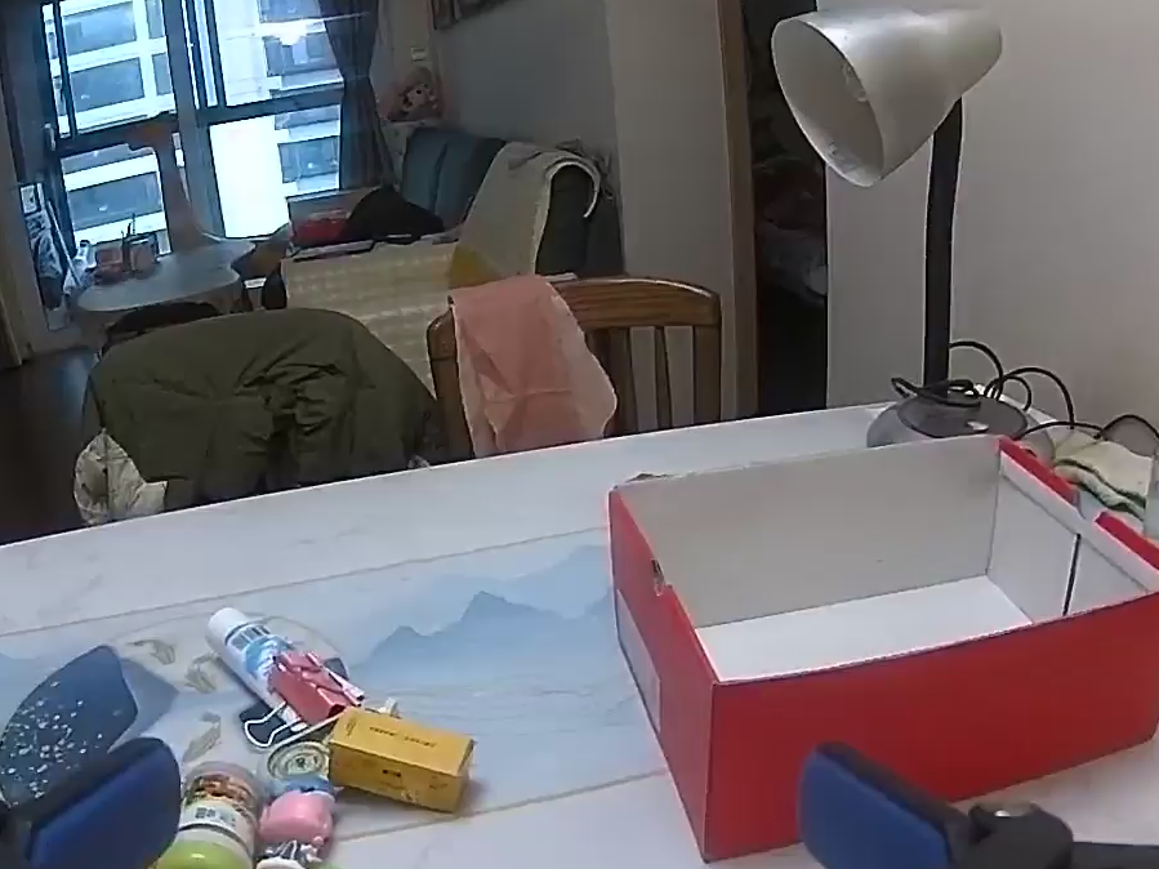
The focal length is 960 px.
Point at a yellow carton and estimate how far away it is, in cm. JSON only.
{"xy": [402, 760], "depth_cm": 47.3}
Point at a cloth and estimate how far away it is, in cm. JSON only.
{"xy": [531, 382], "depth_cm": 141.7}
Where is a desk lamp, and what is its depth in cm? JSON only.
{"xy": [876, 79], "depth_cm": 55.5}
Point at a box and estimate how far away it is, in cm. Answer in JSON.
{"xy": [934, 609], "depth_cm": 59.5}
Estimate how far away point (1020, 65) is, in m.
0.842
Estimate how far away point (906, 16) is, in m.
0.575
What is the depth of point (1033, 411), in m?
0.851
